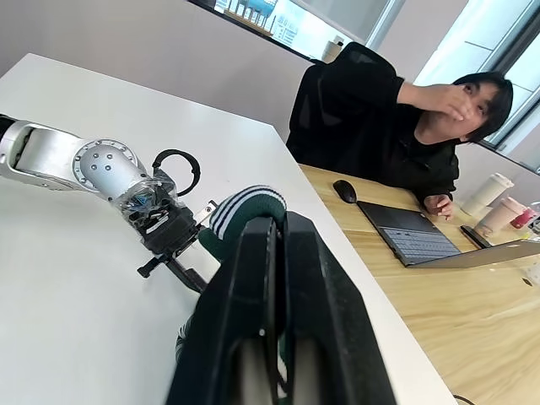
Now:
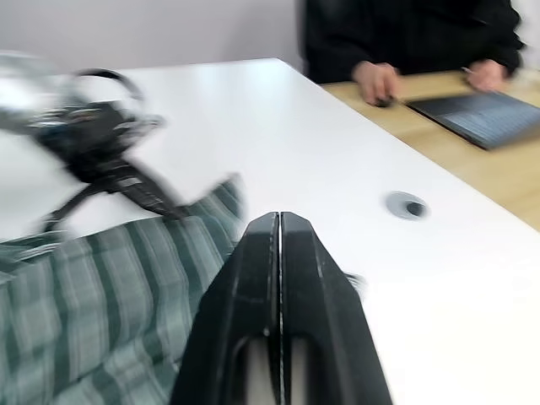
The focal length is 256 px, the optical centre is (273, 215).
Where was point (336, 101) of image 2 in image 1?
[306, 182]
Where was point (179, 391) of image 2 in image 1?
on the gripper
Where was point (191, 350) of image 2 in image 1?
on the gripper
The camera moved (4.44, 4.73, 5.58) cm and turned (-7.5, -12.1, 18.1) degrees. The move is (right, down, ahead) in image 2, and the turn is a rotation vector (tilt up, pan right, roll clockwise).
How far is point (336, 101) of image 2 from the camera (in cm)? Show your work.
In image 1: (306, 182)
Lens distortion: small
With the camera's turn undone = (306, 182) rotated by (7.5, 12.1, -18.1) degrees = (346, 127)
Parallax in y = 127 - 101 = 26 px
Pixels from centre = 127 - 215 = -88 px
Depth = (focal length * move down - pixels from centre * move ahead) / parallax = (256 * 4.73 - (-88) * 5.58) / 26 = (1210.88 - (-491.04)) / 26 = 1701.92 / 26 = 65.5 cm
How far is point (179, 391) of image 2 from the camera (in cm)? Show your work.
In image 1: it moves with the camera, so can't triangulate
Depth by eye: about 4.9 cm
